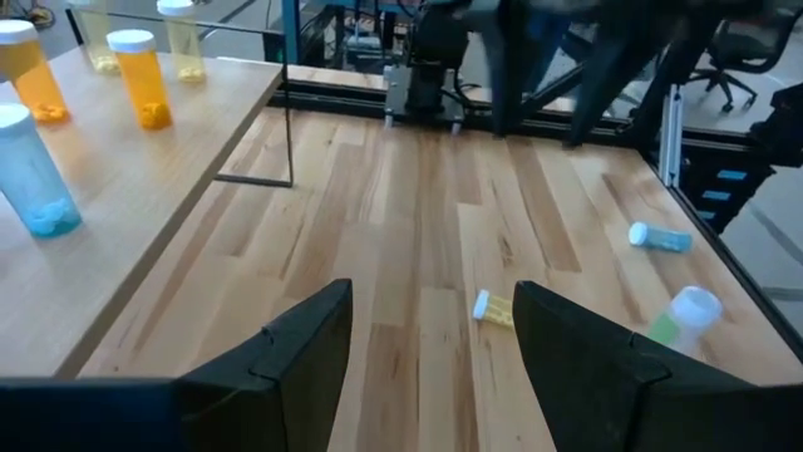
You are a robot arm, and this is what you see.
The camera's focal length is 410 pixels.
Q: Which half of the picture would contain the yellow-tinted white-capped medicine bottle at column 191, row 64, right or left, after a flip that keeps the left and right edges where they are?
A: left
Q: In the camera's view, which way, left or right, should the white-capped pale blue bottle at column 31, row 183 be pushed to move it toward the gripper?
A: right
